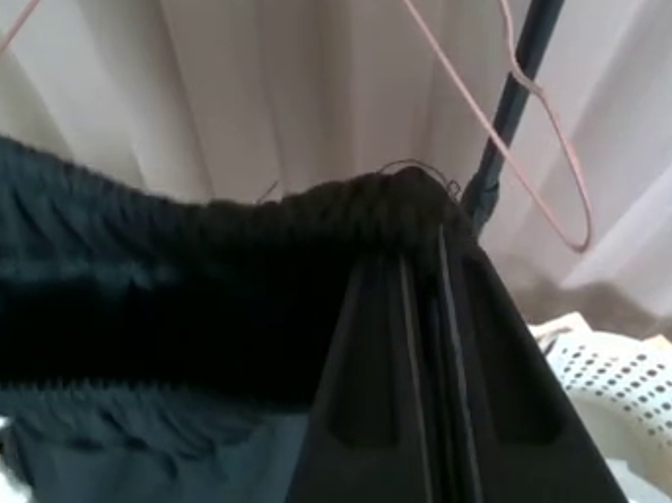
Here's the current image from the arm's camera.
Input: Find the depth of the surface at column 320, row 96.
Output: 39.4 in
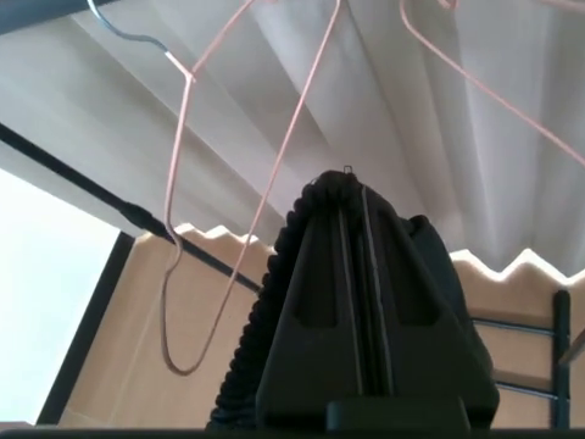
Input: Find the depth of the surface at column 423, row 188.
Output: 34.9 in
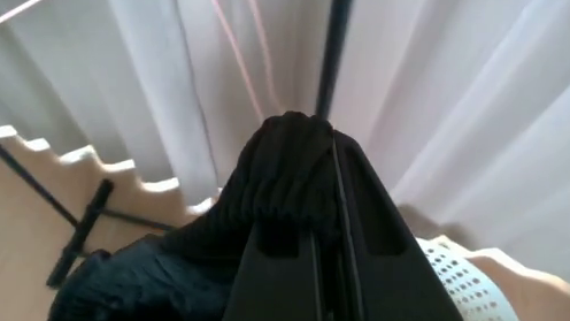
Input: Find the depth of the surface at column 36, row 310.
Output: 47.8 in
